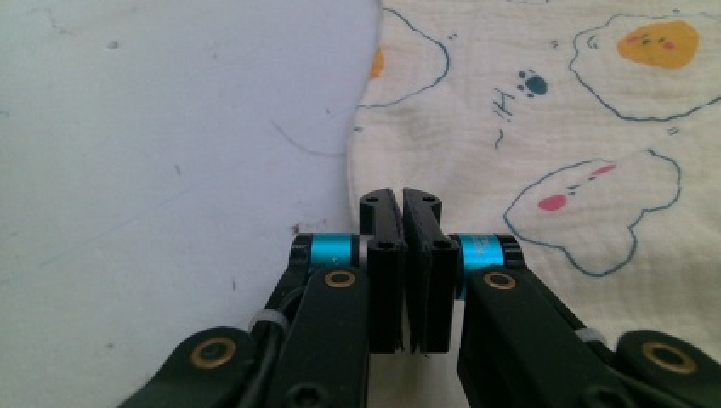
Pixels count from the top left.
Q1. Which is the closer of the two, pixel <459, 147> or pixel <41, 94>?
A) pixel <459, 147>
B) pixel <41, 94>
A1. A

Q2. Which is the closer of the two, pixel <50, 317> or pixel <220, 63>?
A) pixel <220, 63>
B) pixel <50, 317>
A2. B

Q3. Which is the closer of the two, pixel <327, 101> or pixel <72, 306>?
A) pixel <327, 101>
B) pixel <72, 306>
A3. B

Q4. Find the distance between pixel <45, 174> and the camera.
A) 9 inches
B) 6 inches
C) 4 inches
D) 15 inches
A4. B

